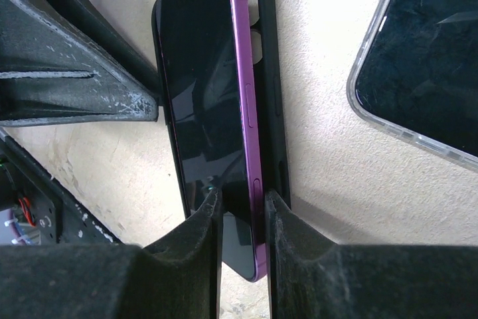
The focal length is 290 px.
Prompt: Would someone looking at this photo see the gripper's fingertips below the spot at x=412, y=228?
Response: No.

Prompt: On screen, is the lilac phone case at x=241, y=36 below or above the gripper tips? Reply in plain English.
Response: In the image, the lilac phone case at x=241, y=36 is above the gripper tips.

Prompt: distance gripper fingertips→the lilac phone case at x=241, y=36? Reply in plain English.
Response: About 7.5 centimeters from the lilac phone case.

